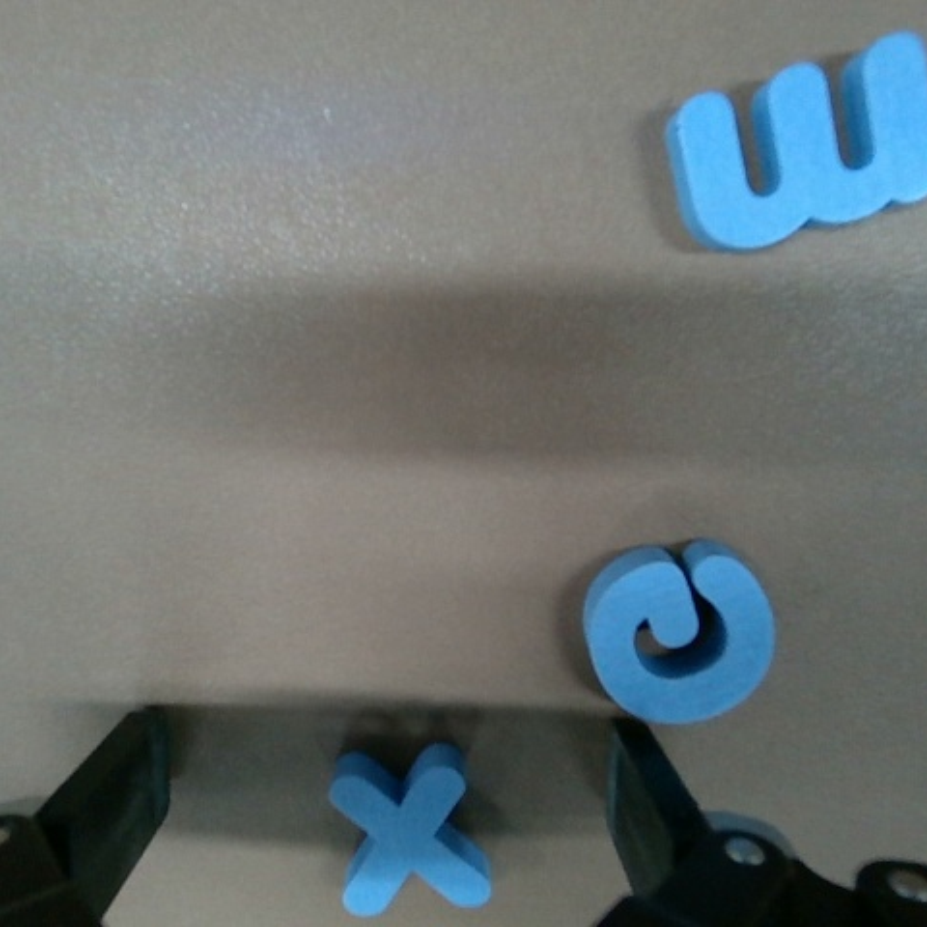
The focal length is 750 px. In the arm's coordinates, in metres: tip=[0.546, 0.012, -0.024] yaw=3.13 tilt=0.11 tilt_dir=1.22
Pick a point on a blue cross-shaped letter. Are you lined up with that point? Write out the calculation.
Blue cross-shaped letter: at (400, 815)
Where the gripper would land: (387, 754)
Gap right in the image ≈ 0.005 m
Gap up in the image ≈ 0.002 m
Image right, in the arm's axes = (cos(yaw), sin(yaw)) = (cos(3.13), sin(3.13)) = (-1.000, 0.012)
Image up, in the arm's axes = (-sin(yaw), cos(yaw)) = (-0.012, -1.000)
Move = gap right · image right + gap up · image up = 0.005 · (-1.000, 0.012) + 0.002 · (-0.012, -1.000) = (-0.005, -0.002) m
Goal = tip + move = (0.546, 0.012) + (-0.005, -0.002) = (0.541, 0.010) m
Distance to move = √((-0.005)² + (-0.002)²) = 0.005 m
Lined up (within 0.02 m)? 0.005 < 0.02, so yes
